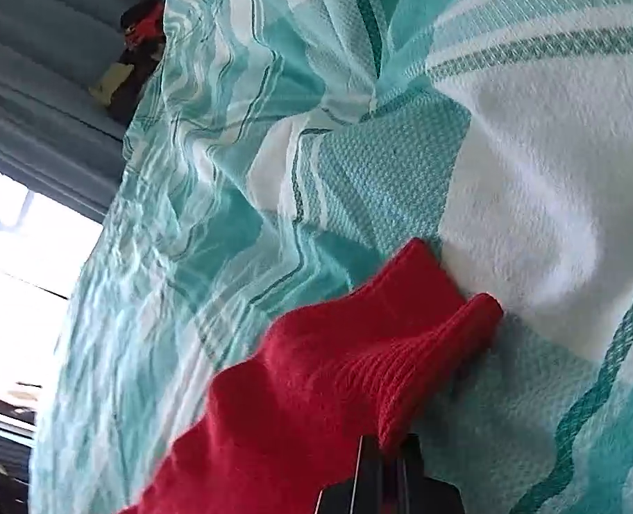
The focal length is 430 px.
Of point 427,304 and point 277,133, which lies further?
point 277,133

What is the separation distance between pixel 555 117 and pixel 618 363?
5.7cm

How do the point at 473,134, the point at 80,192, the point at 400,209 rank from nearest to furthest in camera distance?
the point at 473,134
the point at 400,209
the point at 80,192

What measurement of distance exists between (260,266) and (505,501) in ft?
0.644

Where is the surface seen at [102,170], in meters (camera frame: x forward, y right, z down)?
(1.966, -1.094, -0.474)

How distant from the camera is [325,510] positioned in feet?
0.251

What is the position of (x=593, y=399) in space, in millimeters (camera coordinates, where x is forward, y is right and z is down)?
(73, 59, 29)

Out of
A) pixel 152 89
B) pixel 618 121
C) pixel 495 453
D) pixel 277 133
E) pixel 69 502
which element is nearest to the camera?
pixel 618 121

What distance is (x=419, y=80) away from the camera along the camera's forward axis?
140mm

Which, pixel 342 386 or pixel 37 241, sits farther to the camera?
pixel 37 241

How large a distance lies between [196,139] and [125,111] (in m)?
1.832

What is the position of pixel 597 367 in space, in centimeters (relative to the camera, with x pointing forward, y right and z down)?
(7.5, 6.0, 2.2)

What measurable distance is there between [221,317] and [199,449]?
9.1 cm

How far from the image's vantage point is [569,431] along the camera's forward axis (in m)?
0.077

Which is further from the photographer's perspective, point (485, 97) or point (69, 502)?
point (69, 502)

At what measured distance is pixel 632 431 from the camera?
6.0 centimetres

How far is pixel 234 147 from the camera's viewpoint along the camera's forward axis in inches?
12.83

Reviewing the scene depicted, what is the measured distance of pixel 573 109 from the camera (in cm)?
7.9

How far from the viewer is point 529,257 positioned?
3.97 inches

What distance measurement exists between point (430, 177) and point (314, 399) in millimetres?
83

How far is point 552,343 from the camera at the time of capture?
0.297 feet

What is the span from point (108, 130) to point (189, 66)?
56.42 inches

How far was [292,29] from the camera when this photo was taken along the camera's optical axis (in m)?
0.281
